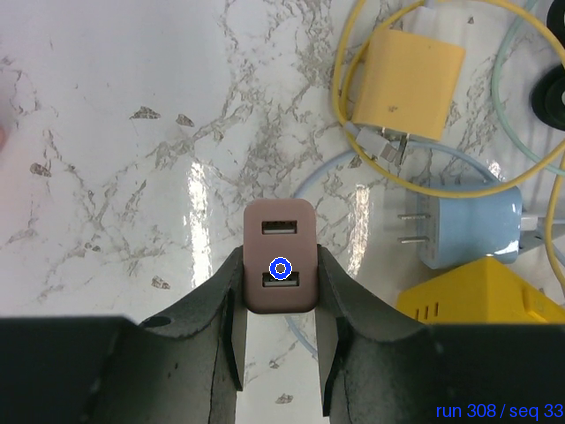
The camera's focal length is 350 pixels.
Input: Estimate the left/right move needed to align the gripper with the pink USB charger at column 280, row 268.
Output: left 1 mm
